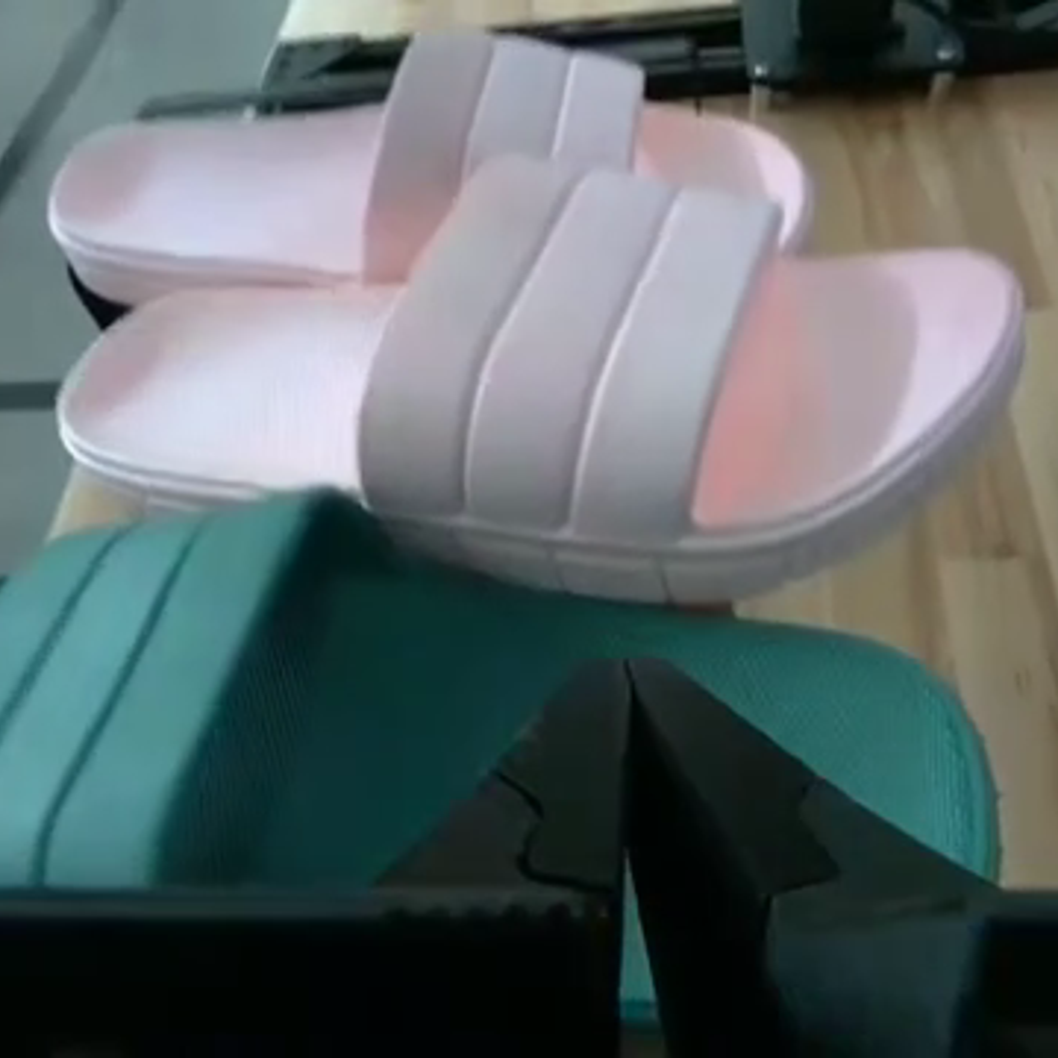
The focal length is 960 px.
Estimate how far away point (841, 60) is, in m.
0.575
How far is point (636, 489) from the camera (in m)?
0.198
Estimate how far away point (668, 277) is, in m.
0.217
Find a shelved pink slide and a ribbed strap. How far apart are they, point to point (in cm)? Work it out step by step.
Shelved pink slide: pixel (639, 409), depth: about 20.3 cm
Ribbed strap: pixel (559, 336), depth: about 21.3 cm
Offset in the image plane: about 2.4 cm
Depth offset = 21.3 - 20.3 = 1.0 cm
Distance = sqrt(offset in the image plane^2 + depth offset^2) = sqrt(2.4^2 + 1.0^2) = 2.6 cm
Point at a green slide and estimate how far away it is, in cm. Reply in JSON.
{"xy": [195, 709], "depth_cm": 16.1}
